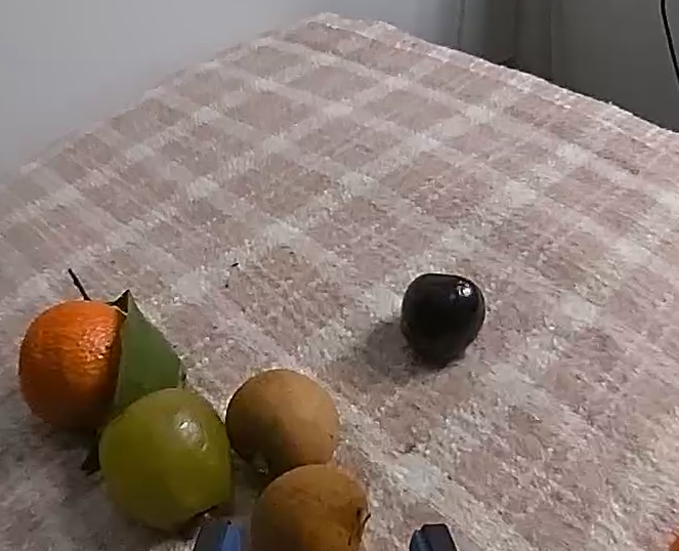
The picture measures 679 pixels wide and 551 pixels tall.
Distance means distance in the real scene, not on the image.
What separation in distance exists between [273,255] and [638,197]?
0.461 ft

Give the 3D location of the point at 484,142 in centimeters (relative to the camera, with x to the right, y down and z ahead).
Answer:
(6.0, -5.7, 25.6)

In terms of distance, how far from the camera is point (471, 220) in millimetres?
221

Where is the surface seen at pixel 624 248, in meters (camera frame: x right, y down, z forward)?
(0.099, -0.012, 0.205)

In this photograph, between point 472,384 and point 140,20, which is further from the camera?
point 140,20

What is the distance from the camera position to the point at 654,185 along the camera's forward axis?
23.0 cm

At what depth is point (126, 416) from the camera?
0.460ft

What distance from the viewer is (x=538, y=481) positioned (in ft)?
0.48

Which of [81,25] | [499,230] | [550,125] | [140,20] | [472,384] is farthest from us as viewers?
[140,20]

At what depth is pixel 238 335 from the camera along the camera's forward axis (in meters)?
0.19

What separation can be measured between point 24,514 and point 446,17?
506mm

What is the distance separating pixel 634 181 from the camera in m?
0.23

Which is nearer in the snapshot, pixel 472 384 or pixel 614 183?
pixel 472 384

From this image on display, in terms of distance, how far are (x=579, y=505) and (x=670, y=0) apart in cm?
46.5

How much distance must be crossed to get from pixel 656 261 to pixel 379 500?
0.13m

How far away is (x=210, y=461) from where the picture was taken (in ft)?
0.44

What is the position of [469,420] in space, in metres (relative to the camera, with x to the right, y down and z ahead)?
(0.035, 0.037, 0.161)

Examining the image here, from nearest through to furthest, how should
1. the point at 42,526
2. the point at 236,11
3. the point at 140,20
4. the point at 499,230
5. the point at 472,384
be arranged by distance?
the point at 42,526 < the point at 472,384 < the point at 499,230 < the point at 140,20 < the point at 236,11

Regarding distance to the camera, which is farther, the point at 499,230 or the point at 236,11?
the point at 236,11

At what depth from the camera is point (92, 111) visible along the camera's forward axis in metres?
0.33

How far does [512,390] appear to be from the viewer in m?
0.17

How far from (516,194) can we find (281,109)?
12.0 centimetres

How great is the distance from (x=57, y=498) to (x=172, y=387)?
0.04 m
